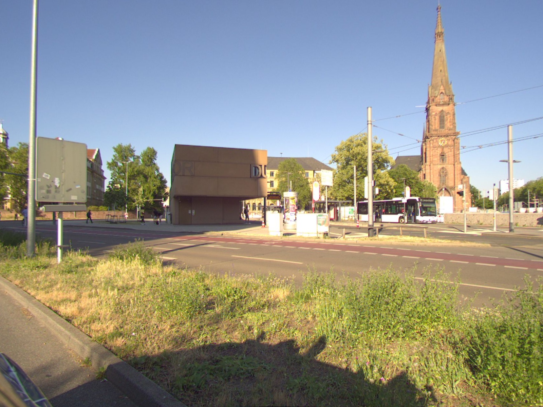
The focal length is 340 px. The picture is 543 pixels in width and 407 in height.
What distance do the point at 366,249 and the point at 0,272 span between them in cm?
1078

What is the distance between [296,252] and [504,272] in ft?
20.9

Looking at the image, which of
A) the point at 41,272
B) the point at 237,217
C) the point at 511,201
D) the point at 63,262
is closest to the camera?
the point at 41,272

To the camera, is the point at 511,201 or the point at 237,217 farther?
the point at 237,217

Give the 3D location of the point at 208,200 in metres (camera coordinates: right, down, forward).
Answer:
(-6.76, -0.33, 36.33)

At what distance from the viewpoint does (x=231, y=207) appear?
37.6 meters

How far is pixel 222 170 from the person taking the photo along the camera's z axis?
3337 centimetres

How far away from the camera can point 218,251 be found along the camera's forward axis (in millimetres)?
12774

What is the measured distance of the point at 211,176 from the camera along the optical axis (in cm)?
3299

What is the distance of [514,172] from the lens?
22406 millimetres

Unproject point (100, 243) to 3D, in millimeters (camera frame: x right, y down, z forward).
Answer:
(-9059, 2042, 18192)

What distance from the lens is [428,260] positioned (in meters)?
9.90

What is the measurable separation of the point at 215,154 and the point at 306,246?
69.7 ft

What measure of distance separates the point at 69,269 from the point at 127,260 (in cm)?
133

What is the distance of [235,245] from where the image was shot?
15.5 meters

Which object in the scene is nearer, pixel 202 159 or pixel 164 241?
pixel 164 241

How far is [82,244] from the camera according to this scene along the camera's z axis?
18114mm

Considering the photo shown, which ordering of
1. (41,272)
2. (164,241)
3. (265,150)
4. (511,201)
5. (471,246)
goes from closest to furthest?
1. (41,272)
2. (471,246)
3. (164,241)
4. (511,201)
5. (265,150)

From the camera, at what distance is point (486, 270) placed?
27.6 ft

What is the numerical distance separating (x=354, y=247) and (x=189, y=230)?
62.7 ft

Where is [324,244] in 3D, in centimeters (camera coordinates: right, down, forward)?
(237, 176, 1496)

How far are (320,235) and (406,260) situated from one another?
26.9ft

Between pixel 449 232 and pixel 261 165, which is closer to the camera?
pixel 449 232
